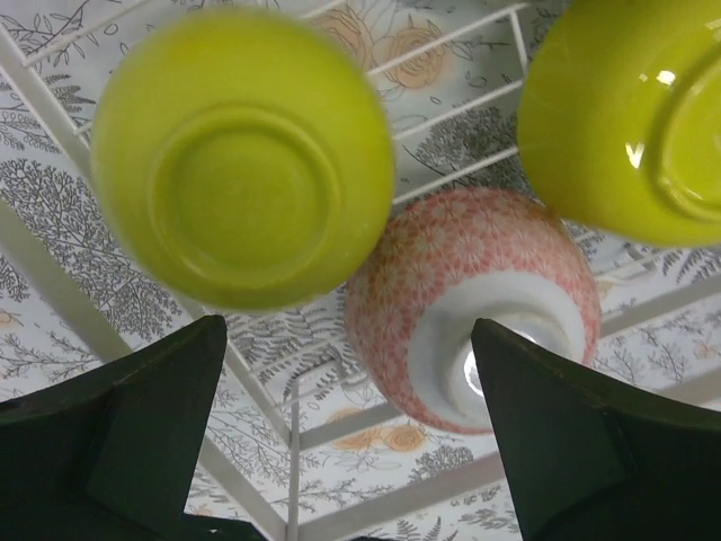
Question: Direction check: does moving the yellow-green ceramic bowl at pixel x=620, y=113 to the rack at pixel x=34, y=92 mean going left or right in the image?
A) right
B) left
Answer: B

Question: Would the gripper's fingertips stop short of the rack at pixel x=34, y=92 on a forward move of 70 millimeters?
A) No
B) Yes
Answer: B

Question: If the gripper picked up the rack at pixel x=34, y=92, would it bring it closer to the camera or farther from the camera to place it at the yellow-green ceramic bowl at pixel x=620, y=113?
A) closer
B) farther
Answer: A

